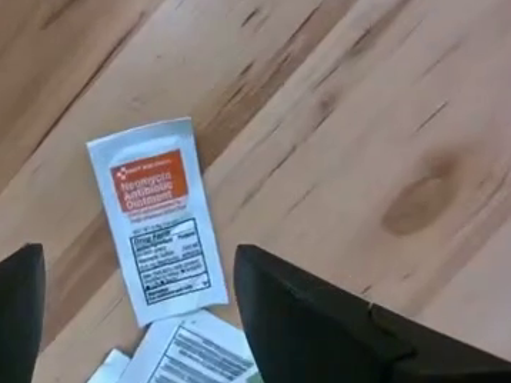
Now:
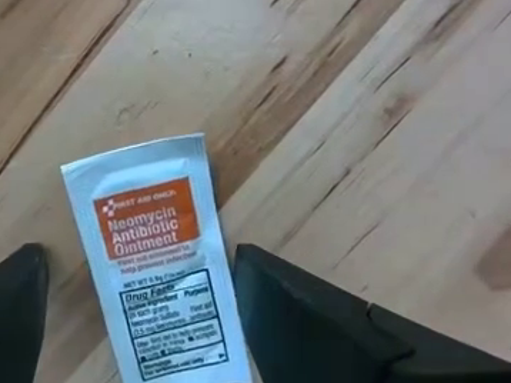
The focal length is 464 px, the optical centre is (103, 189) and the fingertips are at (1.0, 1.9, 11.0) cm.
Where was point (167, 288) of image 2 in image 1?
[165, 233]
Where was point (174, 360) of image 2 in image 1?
[171, 288]
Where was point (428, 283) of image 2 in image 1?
[349, 232]
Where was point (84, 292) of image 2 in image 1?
[107, 237]
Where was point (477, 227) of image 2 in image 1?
[383, 191]
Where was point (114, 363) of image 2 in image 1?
[125, 291]
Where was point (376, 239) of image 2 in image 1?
[313, 198]
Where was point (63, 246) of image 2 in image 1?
[87, 201]
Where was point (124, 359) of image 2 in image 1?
[133, 288]
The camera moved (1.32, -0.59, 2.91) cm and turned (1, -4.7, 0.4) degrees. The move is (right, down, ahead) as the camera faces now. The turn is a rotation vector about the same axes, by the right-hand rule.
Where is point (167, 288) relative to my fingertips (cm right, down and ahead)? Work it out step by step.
In image 1: (165, 233)
Lens distortion: small
Without the rotation = (165, 233) rotated by (-1, 4.7, -0.4) degrees = (205, 241)
Parallax in y = 241 - 288 = -47 px
Pixels from centre = 241 - 189 = 52 px
Depth = (focal length · move down - pixels from centre · move ahead) / parallax = (464 · (-0.59) - 52 · 2.91) / (-47) = (-273.76 - 151.32) / (-47) = -425.08 / (-47) = 9.0 cm
Right of the camera = (x - centre x) · depth / focal length = (167 - 103) · 9.0 / 464 = 1.2 cm
Down from the camera = (y - centre y) · depth / focal length = (288 - 189) · 9.0 / 464 = 1.9 cm
Offset = (right, down, depth) - fingertips = (1.2, 1.9, 9.0) - (1.0, 1.9, 11.0) = (0.2, 0.0, -2.0) cm
Between the fingers? yes
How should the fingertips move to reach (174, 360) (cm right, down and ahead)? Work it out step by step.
In image 1: (171, 288)
Lens distortion: small
Without the rotation = (171, 288) rotated by (-1, 4.7, -0.4) degrees = (212, 298)
Parallax in y = 298 - 360 = -62 px
Pixels from centre = 298 - 189 = 109 px
Depth = (focal length · move down - pixels from centre · move ahead) / parallax = (464 · (-0.59) - 109 · 2.91) / (-62) = (-273.76 - 317.19) / (-62) = -590.95 / (-62) = 9.5 cm
Right of the camera = (x - centre x) · depth / focal length = (174 - 103) · 9.5 / 464 = 1.5 cm
Down from the camera = (y - centre y) · depth / focal length = (360 - 189) · 9.5 / 464 = 3.5 cm
Offset = (right, down, depth) - fingertips = (1.5, 3.5, 9.5) - (1.0, 1.9, 11.0) = (0.5, 1.6, -1.5) cm
Between the fingers? maybe
